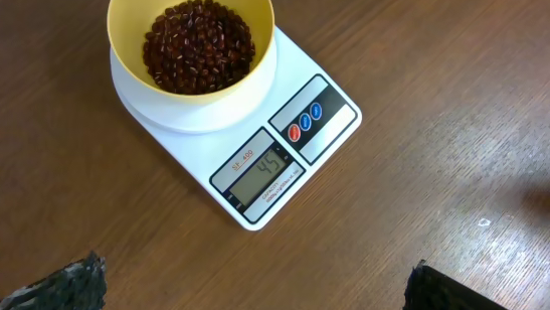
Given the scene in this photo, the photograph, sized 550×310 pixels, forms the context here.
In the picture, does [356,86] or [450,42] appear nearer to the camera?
[356,86]

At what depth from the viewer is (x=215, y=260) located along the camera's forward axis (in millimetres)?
284

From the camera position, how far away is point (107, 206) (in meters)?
0.283

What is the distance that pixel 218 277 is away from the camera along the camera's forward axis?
0.281 metres

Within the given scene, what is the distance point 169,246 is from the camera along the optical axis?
0.924 ft

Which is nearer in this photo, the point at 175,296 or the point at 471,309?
the point at 471,309

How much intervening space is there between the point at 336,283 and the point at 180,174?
0.172 meters

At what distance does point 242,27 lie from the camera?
0.279 metres

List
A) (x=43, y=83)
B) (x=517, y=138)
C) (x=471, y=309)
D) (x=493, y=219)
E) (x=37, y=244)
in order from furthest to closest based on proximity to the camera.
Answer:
1. (x=517, y=138)
2. (x=493, y=219)
3. (x=43, y=83)
4. (x=37, y=244)
5. (x=471, y=309)

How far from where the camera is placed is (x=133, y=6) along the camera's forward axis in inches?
9.79

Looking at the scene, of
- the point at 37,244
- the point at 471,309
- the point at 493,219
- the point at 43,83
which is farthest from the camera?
the point at 493,219

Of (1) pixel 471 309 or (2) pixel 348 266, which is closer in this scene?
(1) pixel 471 309

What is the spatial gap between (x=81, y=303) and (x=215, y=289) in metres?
0.214

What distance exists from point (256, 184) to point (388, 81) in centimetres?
17.3

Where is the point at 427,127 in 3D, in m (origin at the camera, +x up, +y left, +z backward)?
(0.027, -0.152, -0.332)

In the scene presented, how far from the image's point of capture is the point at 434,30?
14.00 inches

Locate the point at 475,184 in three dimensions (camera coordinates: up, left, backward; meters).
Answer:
(-0.029, -0.195, -0.325)

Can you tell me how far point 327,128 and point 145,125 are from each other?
6.35 inches

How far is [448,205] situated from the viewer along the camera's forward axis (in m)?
0.318

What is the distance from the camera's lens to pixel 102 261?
273 millimetres

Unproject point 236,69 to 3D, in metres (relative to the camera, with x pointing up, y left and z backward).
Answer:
(0.070, 0.032, -0.270)

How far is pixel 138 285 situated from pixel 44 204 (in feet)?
0.361

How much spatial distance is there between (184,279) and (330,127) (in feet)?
0.614
